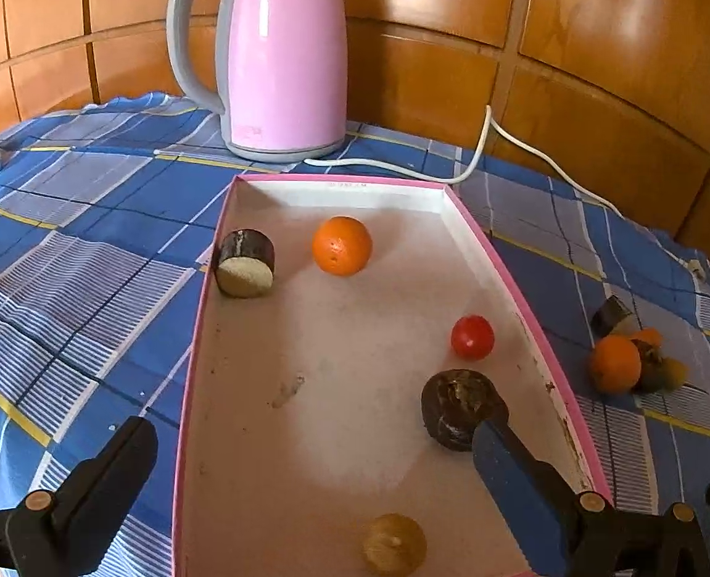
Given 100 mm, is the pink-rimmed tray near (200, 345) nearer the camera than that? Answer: No
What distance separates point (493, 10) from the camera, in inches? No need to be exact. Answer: Roughly 15 in
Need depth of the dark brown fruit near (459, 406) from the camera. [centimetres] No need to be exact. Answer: Roughly 16 cm
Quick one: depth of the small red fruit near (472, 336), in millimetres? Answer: Roughly 202 mm
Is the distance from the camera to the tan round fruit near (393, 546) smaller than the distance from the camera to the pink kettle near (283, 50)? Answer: Yes
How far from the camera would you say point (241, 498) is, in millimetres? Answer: Roughly 138 mm
